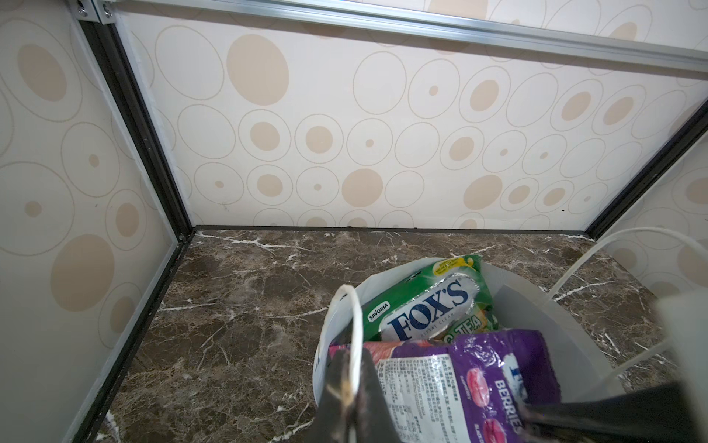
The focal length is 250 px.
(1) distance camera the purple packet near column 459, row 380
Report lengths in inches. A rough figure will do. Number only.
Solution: 6
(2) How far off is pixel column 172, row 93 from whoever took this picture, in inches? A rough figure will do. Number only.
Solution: 18
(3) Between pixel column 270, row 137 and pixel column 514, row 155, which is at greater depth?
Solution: pixel column 514, row 155
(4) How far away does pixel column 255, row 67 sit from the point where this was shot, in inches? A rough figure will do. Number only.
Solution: 17
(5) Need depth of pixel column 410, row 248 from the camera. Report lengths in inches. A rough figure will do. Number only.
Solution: 25
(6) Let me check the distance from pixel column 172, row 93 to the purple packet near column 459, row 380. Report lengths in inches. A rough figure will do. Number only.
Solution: 23
